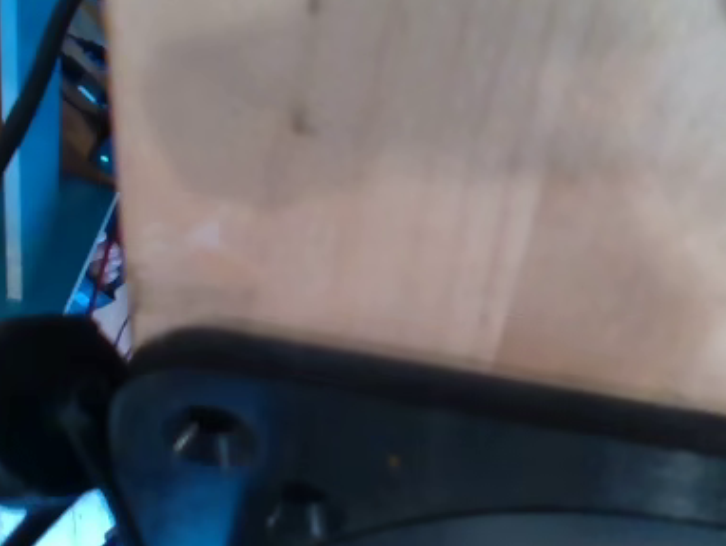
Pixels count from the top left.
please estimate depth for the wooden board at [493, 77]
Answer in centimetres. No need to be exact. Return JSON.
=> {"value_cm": 11}
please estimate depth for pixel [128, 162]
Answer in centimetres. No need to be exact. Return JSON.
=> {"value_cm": 12}
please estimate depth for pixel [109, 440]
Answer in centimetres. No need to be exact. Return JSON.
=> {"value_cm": 15}
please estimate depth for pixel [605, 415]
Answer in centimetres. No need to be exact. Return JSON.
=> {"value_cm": 14}
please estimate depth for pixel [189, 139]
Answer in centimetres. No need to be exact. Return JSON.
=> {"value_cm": 12}
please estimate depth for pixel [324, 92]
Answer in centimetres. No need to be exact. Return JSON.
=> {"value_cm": 11}
